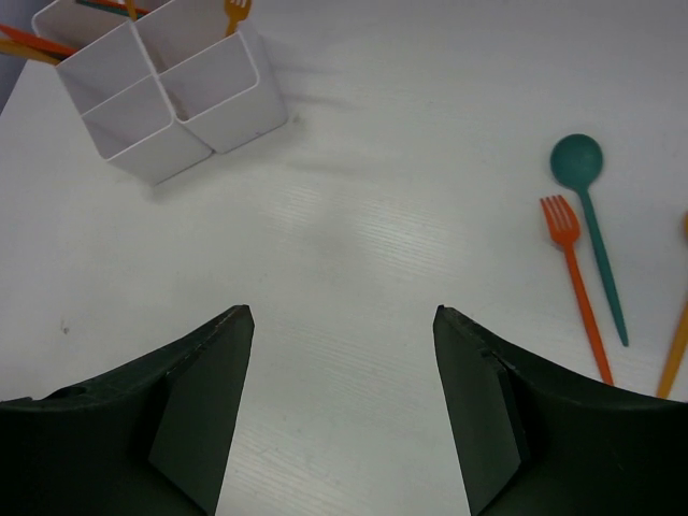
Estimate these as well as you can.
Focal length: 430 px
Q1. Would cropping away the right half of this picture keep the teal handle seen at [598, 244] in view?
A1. No

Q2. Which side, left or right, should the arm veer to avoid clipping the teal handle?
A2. Left

